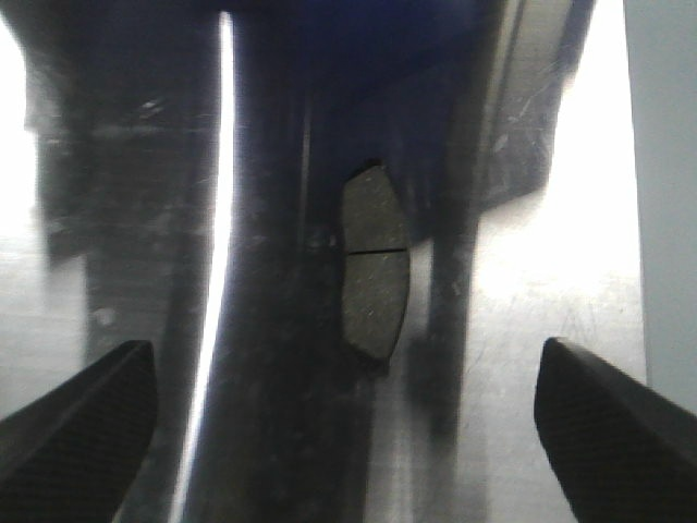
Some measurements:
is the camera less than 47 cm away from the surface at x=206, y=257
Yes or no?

yes

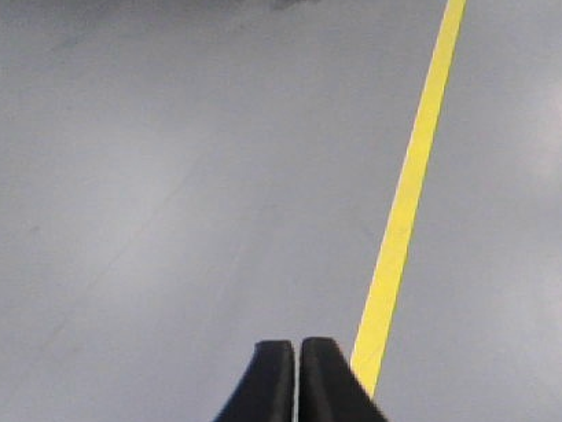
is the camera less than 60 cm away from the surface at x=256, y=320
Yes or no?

no

